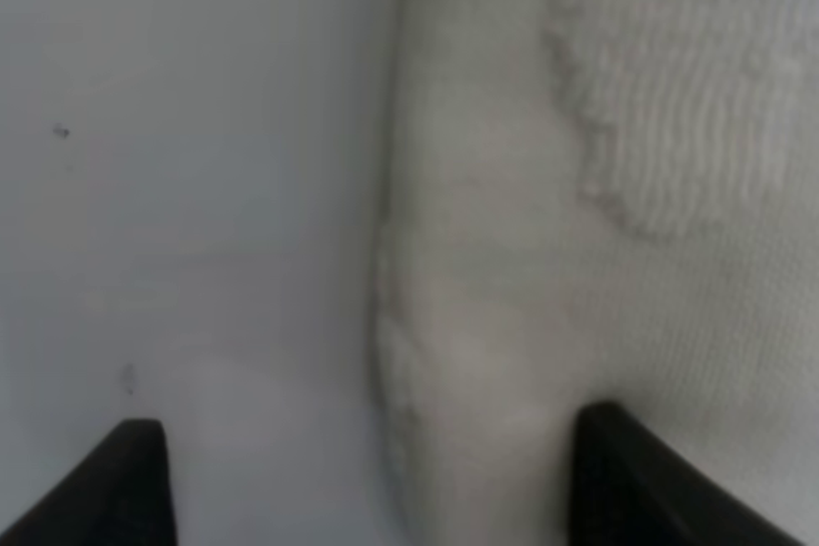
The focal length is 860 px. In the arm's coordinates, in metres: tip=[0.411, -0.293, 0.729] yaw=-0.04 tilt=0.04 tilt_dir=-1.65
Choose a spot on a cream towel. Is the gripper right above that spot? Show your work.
Cream towel: pixel (591, 146)
Spot straight below the gripper: (391, 430)
Gap right in the picture ≈ 0.022 m
Gap up in the picture ≈ 0.042 m
Picture right, in the arm's axes = (cos(yaw), sin(yaw)) = (cos(-0.04), sin(-0.04)) = (0.999, -0.040)
Picture up, in the arm's axes = (-sin(yaw), cos(yaw)) = (0.040, 0.999)
Move = gap right * picture right + gap up * picture up = 0.022 * (0.999, -0.040) + 0.042 * (0.040, 0.999) = (0.024, 0.041) m
New position = tip + move = (0.411, -0.293) + (0.024, 0.041) = (0.435, -0.252) m
Distance to move = sqrt(0.024^2 + 0.041^2) = 0.048 m
Lined up (within 0.02 m)? 0.048 >= 0.02, so no
